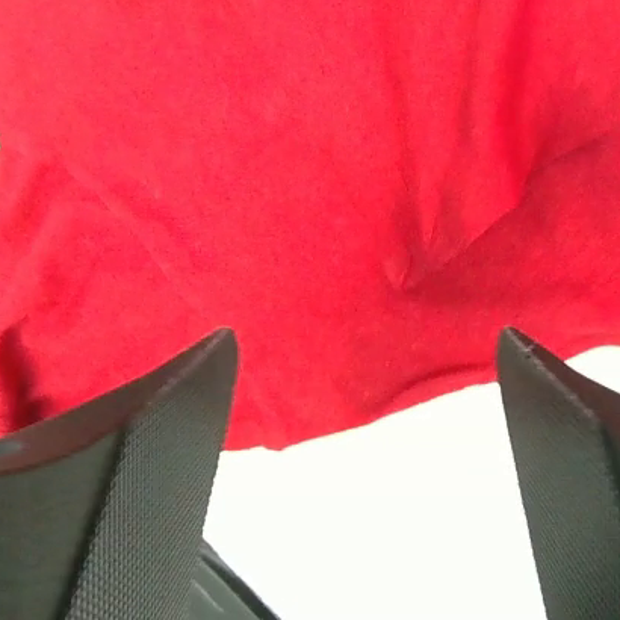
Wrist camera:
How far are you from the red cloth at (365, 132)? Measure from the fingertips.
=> Around 10.2 cm.
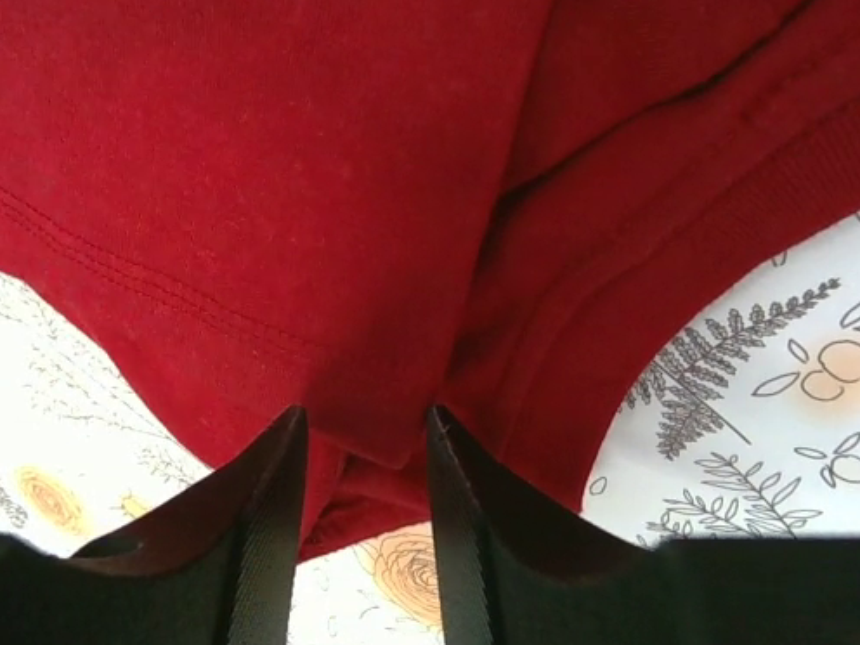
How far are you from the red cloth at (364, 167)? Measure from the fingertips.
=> Around 5.5 cm.
